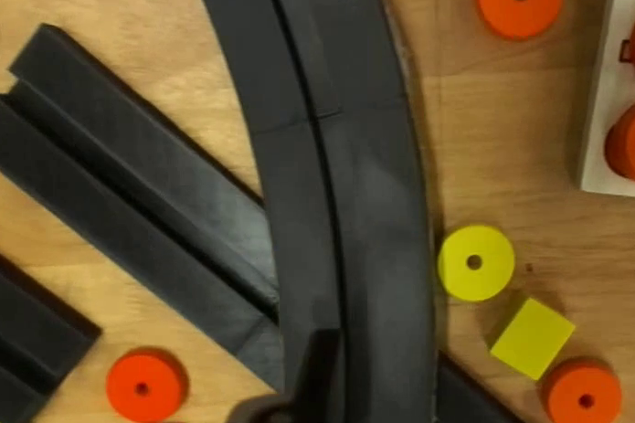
Cropping away the upper part of the picture bit by bit, which of the curved black track at column 351, row 161 or the yellow cube at column 533, row 339 is the last to remain?
a. the yellow cube b. the curved black track
Answer:
a
Suppose the straight black track at column 149, row 198 gets nudged to the left in the picture; would it end up more centred?
a. no b. yes
Answer:
a
If a sheet slid horizontally across the camera's lens and covered the curved black track at column 351, row 161 before the straight black track at column 149, row 198, which side did it come in from, right or left?
a. left b. right
Answer:
b
Which way do you tap the yellow cube at column 533, row 339, left or right in this view, to open the gap between it and the curved black track at column 351, row 161?
a. left b. right
Answer:
b
If the arm reached for the image centre instead of the yellow cube at column 533, row 339, which way would it be off from the yellow cube at column 533, row 339, left or right?
a. left b. right
Answer:
a
